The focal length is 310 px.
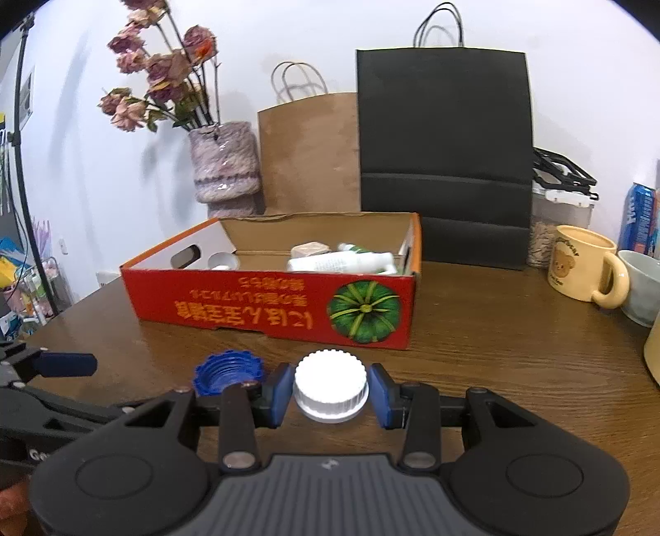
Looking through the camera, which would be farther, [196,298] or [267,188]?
[267,188]

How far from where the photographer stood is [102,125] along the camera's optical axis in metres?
0.689

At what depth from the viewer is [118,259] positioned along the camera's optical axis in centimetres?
94.0

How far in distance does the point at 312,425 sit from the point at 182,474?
6.05 inches

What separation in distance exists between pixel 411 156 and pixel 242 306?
304mm

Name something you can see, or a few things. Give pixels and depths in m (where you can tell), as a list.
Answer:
- brown paper bag (309, 153): 0.478 m
- black bag (446, 153): 0.366 m
- pale bowl (644, 285)
- yellow bear mug (586, 268): 0.278 m
- white ridged cap (331, 384): 0.137 m

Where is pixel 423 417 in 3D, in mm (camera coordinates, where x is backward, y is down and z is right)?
(-75, 32, 25)

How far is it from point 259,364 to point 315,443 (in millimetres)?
74

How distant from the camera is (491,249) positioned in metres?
0.394

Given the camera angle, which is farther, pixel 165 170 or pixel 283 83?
pixel 165 170

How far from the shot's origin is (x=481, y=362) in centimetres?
23.0

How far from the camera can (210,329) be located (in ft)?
0.995

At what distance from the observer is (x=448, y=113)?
0.340 meters

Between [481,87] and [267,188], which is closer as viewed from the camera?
[481,87]

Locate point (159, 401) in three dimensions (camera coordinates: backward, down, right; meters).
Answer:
(-0.076, 0.030, -0.050)

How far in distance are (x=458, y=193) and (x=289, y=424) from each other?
1.186 feet

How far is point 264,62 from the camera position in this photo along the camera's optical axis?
47.4 centimetres

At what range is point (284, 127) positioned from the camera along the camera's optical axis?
1.590 feet
